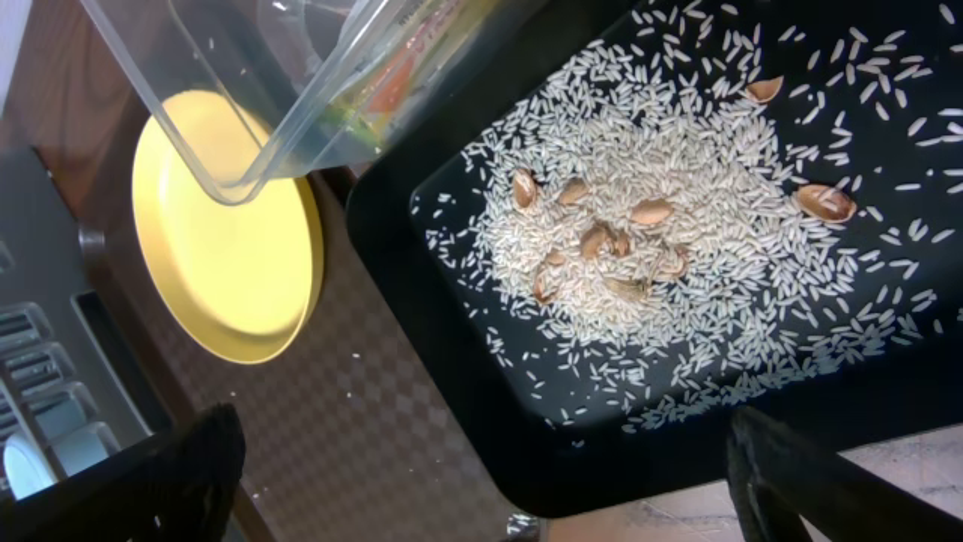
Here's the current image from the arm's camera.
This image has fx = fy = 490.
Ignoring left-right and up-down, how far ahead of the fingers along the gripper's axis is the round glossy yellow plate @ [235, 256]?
~25.0 centimetres

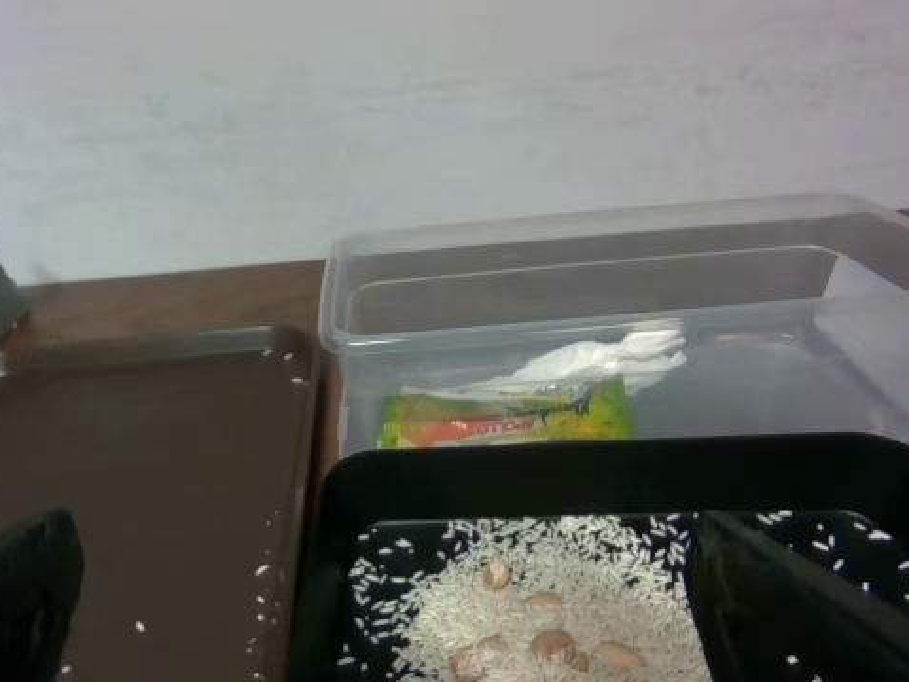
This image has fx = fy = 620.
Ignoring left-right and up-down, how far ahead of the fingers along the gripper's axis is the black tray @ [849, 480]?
~15.7 centimetres

